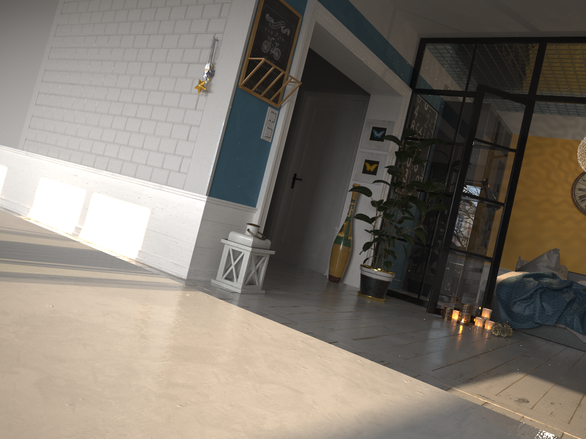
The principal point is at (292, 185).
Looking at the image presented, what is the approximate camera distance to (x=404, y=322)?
13.1 ft

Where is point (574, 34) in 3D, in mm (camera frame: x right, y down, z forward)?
(2764, -1485, 4976)

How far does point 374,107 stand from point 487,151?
1473 millimetres

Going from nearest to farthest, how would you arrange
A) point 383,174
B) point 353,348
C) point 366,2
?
1. point 353,348
2. point 366,2
3. point 383,174

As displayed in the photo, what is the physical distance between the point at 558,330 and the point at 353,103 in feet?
11.4

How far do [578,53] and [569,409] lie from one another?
3750mm

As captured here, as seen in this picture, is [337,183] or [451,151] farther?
[337,183]

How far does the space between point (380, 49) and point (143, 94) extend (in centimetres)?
247

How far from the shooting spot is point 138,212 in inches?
155

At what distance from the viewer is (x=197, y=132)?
146 inches

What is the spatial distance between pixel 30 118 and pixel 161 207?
225 centimetres

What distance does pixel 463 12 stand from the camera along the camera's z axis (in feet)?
16.7

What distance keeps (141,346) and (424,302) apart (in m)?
5.40

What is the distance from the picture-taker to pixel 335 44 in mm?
4661

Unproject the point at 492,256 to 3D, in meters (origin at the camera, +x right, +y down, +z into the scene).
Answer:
(1.97, 0.71, 5.01)

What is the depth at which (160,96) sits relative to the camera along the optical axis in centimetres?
401

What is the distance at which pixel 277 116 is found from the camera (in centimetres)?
405

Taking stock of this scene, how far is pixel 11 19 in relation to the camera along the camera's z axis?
5.79 meters

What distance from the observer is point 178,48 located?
401cm

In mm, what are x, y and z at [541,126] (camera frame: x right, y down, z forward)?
(3706, -870, 7547)

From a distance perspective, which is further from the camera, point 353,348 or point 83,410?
point 353,348

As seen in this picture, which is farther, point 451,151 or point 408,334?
point 451,151

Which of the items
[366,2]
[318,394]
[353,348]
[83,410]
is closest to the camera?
[83,410]
